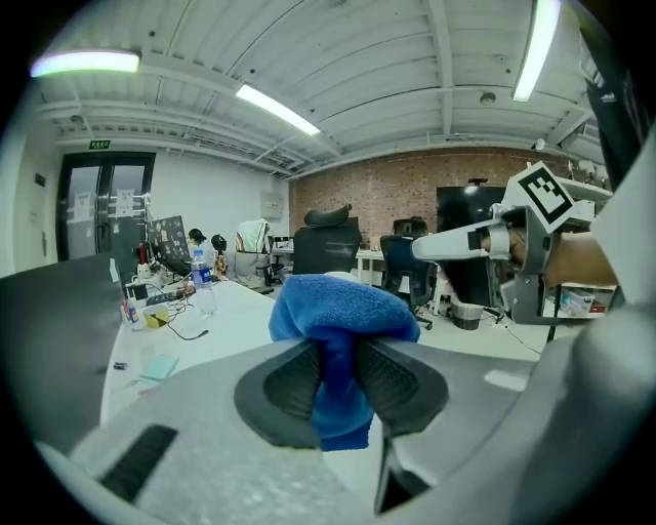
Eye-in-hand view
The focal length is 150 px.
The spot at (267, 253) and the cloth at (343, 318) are 1.83 m apart.
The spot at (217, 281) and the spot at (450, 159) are 3.32 m apart.
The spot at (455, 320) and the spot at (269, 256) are 2.34 m apart.
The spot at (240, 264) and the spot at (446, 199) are 2.72 m apart.
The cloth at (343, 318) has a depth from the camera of 0.08 m.
